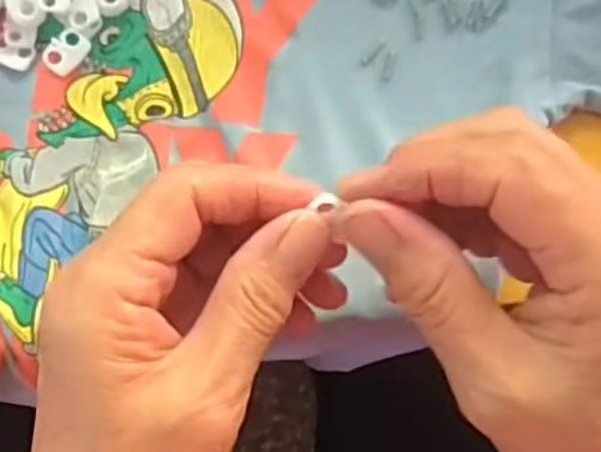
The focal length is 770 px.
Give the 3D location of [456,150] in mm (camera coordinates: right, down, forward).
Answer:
(41, -20, 205)

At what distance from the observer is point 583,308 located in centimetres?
19.7

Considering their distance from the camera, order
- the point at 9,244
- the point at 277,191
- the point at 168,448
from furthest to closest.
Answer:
the point at 9,244 > the point at 277,191 > the point at 168,448

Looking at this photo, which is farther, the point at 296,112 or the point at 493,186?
the point at 296,112

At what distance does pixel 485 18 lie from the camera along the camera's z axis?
304mm

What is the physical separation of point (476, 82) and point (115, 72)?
140 mm

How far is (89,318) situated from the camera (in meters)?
0.197

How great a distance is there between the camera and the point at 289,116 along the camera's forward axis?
29.7 cm

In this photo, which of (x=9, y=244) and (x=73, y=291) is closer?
(x=73, y=291)

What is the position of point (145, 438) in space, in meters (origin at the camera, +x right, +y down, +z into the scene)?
(-0.040, 0.055, 0.196)

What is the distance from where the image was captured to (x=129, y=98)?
0.299 metres

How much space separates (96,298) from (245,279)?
4.1 cm

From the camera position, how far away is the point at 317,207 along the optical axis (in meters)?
0.220

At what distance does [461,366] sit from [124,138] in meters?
0.159

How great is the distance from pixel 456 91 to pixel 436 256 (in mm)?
110

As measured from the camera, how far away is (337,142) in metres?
0.294

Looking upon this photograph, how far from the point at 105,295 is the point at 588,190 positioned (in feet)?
0.421

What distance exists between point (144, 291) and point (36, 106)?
127mm

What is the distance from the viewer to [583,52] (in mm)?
299

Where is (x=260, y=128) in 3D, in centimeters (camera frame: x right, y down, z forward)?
(-1.6, -3.7, 29.7)

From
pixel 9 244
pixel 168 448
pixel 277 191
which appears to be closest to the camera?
pixel 168 448

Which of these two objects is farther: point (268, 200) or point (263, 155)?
point (263, 155)

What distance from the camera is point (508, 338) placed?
206 mm
